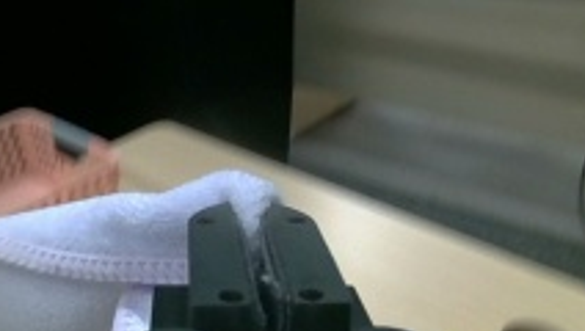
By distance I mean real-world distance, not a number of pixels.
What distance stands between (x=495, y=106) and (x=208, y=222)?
5.178ft

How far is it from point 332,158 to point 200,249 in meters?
1.956

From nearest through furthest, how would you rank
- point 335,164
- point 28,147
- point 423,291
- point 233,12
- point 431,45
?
1. point 423,291
2. point 28,147
3. point 233,12
4. point 431,45
5. point 335,164

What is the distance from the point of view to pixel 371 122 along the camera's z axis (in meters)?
2.223

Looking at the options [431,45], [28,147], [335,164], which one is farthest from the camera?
[335,164]

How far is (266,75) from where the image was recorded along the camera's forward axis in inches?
59.84

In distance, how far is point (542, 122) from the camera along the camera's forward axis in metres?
1.538

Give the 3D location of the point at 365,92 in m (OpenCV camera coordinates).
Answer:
(0.200, -0.206, 1.802)

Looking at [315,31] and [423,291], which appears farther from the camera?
[315,31]

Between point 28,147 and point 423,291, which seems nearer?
point 423,291

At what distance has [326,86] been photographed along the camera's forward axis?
1877mm

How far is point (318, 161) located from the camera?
2038 millimetres

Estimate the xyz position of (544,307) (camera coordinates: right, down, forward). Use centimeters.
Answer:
(19.1, 11.1, 48.8)

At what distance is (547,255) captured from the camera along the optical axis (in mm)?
1559

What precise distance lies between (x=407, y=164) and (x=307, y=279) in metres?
1.924

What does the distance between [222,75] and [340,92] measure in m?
0.516

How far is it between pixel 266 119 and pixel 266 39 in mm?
207

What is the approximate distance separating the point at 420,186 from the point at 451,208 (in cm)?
13.3

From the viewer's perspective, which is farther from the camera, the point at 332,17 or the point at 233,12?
the point at 332,17

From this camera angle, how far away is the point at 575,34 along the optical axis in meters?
1.406

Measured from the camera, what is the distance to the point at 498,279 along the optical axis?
0.517 metres

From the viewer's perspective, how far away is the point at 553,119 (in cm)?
152.1

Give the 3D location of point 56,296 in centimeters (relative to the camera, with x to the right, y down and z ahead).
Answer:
(-6.2, 3.5, 15.0)
